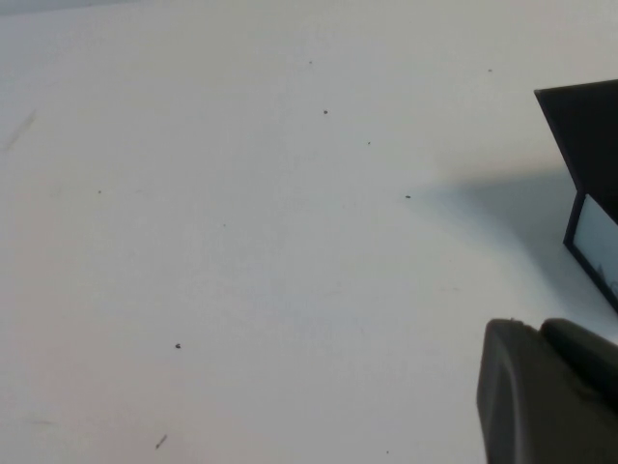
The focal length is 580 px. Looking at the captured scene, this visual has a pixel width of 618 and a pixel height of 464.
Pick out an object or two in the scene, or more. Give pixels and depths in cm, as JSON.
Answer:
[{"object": "case", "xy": [591, 145], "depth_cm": 28.2}]

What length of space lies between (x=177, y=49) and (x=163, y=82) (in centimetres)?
6.8

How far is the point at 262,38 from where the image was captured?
0.560 metres

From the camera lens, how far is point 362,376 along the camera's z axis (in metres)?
0.262

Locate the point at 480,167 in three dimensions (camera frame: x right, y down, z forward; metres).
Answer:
(0.110, -0.045, 0.368)

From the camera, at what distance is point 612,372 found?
88 mm

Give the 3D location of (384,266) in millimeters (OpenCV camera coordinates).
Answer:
(43, 14, 312)

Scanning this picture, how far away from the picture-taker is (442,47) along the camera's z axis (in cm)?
49.9

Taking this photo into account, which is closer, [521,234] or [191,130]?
[521,234]

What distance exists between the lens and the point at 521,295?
0.285 metres

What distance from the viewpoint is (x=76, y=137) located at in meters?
0.457

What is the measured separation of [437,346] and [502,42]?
32.8cm

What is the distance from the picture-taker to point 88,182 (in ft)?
1.341

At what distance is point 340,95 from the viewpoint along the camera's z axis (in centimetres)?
46.0

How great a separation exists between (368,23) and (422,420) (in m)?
0.420

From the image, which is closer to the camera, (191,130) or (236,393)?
(236,393)

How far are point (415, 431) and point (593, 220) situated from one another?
0.129 metres

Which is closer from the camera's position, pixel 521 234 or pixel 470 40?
pixel 521 234
